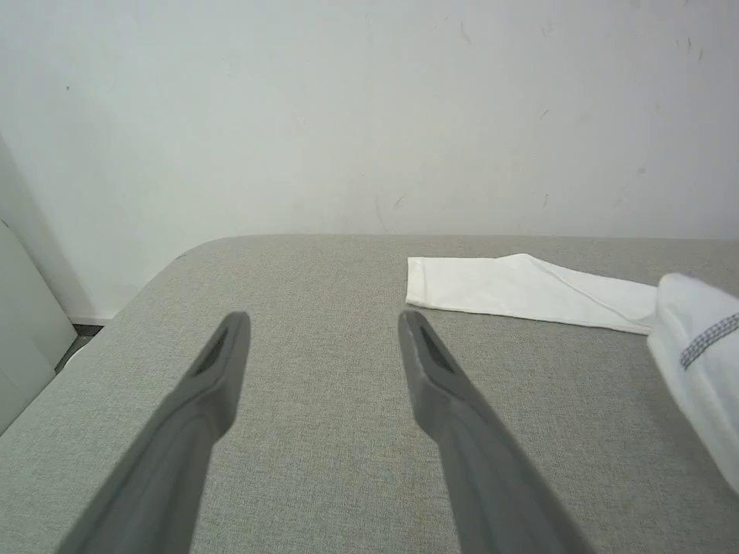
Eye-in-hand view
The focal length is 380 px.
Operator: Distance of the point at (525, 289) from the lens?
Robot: The point at (525, 289) sits about 37.2 cm away.
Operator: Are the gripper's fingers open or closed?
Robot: Open
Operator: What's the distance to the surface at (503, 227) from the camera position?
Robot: Its depth is about 65.7 cm.
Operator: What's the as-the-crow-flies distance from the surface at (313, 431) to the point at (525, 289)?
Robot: Looks like 24.0 cm.
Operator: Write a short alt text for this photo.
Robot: A gripper's two grey fingers reach over a grey surface with white fabric lying on the right.
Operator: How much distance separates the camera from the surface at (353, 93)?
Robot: Its depth is about 57.6 cm.
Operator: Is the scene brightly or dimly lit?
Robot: The scene is brightly and fairly evenly lit, with the pale wall clearly visible.
